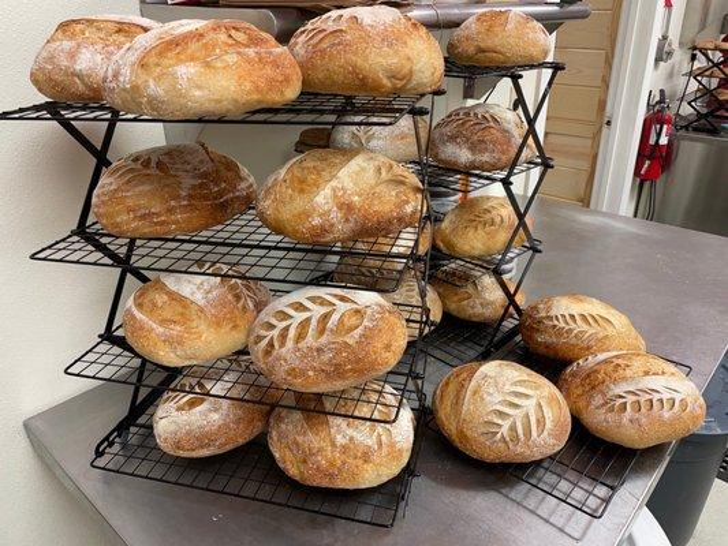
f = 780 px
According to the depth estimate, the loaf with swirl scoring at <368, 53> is 1.08 metres from the camera.
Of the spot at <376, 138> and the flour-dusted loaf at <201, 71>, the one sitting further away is the spot at <376, 138>.
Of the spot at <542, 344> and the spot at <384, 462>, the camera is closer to the spot at <384, 462>.
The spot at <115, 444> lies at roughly 1.34 metres from the camera.
